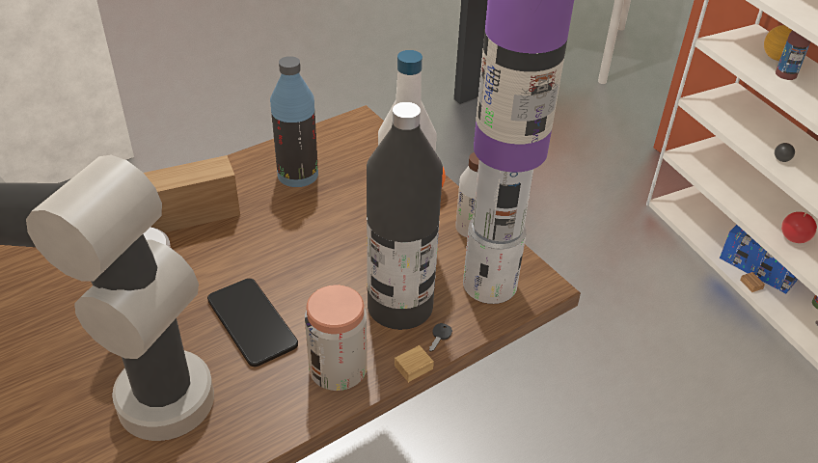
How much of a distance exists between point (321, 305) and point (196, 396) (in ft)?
0.58

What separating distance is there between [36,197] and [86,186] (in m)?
0.07

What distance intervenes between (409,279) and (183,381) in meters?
0.29

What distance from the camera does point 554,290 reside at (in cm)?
115.5

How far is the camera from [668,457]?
5.642ft

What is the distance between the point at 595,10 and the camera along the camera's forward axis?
123.28 inches

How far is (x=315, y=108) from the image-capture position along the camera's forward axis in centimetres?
260.6

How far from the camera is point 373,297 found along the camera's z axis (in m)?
1.08

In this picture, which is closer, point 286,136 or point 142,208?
point 142,208

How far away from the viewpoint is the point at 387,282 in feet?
3.41

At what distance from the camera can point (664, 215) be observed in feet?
7.40

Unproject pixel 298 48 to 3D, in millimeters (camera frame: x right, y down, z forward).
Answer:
(-375, -620, 2866)

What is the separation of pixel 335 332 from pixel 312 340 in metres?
0.04

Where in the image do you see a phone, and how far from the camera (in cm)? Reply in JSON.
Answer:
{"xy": [252, 322], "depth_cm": 108.6}

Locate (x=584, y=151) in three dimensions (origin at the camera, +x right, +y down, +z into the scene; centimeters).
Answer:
(51.4, -23.4, 248.0)

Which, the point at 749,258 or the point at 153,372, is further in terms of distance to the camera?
the point at 749,258

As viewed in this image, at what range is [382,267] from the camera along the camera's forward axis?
3.373 ft

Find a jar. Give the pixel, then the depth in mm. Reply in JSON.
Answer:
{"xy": [336, 337], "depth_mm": 951}
